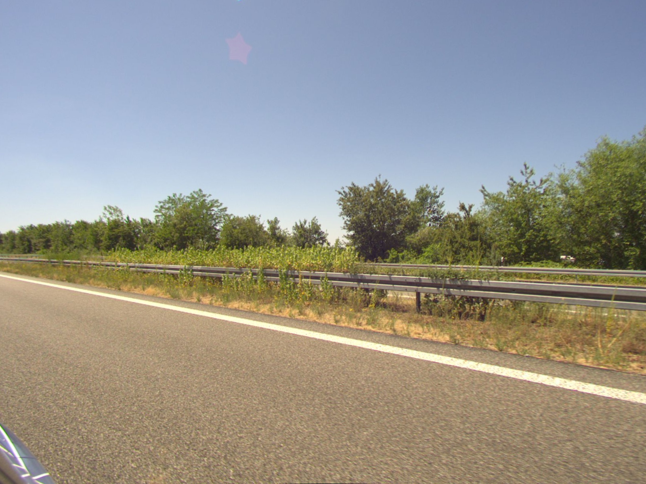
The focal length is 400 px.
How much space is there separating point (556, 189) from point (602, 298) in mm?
23944

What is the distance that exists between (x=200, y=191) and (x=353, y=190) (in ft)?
95.9

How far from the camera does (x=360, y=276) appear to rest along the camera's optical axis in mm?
9100

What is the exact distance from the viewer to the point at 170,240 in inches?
2354

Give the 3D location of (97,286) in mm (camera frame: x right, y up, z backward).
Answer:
(-8676, -1667, -15586)

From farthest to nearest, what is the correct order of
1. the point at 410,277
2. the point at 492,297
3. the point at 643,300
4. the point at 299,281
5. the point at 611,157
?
1. the point at 611,157
2. the point at 299,281
3. the point at 410,277
4. the point at 492,297
5. the point at 643,300

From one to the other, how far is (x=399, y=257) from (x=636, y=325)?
29350mm

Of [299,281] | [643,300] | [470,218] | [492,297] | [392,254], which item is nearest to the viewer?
[643,300]

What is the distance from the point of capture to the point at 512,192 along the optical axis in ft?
93.1

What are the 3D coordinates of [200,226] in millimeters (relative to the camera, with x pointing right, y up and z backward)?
(-17333, 2084, -57073)

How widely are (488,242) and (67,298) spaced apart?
2677 cm

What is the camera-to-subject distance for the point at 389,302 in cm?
976

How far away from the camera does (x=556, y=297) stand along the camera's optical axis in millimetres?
6478

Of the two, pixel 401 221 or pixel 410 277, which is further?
pixel 401 221

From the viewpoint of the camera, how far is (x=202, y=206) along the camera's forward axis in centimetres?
5613

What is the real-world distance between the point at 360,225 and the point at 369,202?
2.41 metres

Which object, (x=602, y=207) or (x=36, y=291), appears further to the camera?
(x=602, y=207)

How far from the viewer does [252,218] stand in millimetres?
56592

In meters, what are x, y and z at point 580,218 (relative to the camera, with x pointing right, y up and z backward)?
(16.82, 1.53, -26.12)

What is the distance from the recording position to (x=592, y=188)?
80.9ft

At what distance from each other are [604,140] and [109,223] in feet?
244

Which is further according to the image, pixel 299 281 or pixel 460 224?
pixel 460 224

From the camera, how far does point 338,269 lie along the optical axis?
9.72m
